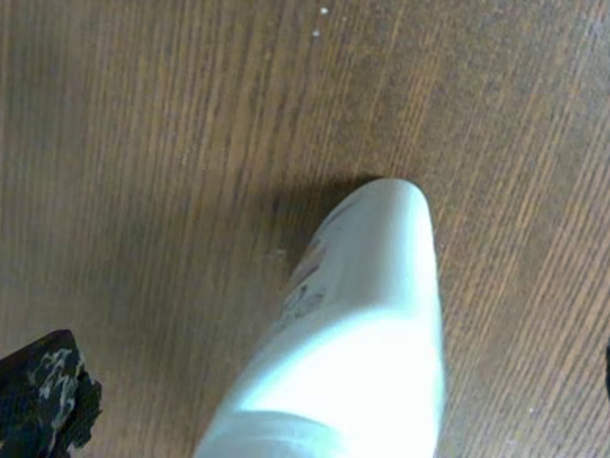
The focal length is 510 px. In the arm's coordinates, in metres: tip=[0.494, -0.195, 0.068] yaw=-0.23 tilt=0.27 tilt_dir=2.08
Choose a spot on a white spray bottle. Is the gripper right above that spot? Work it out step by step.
White spray bottle: at (337, 389)
Going straight down, the gripper lands at: (367, 229)
Gap right in the picture ≈ 0.006 m (as if seen from straight overhead; perspective puts the point's pixel left of the landing spot)
Gap up in the picture ≈ 0.010 m (as if seen from straight overhead; perspective puts the point's pixel below the landing spot)
Picture right, in the arm's axes = (cos(yaw), sin(yaw)) = (cos(-0.23), sin(-0.23)) = (0.974, -0.228)
Picture up, in the arm's axes = (-sin(yaw), cos(yaw)) = (0.228, 0.974)
Move = gap right × picture right + gap up × picture up = 0.006 × (0.974, -0.228) + 0.010 × (0.228, 0.974) = (0.008, 0.008) m
New position = tip + move = (0.494, -0.195) + (0.008, 0.008) = (0.502, -0.187) m
Length of the move = √(0.008² + 0.008²) = 0.011 m
Lined up (within 0.02 m)? 0.011 < 0.02, so yes
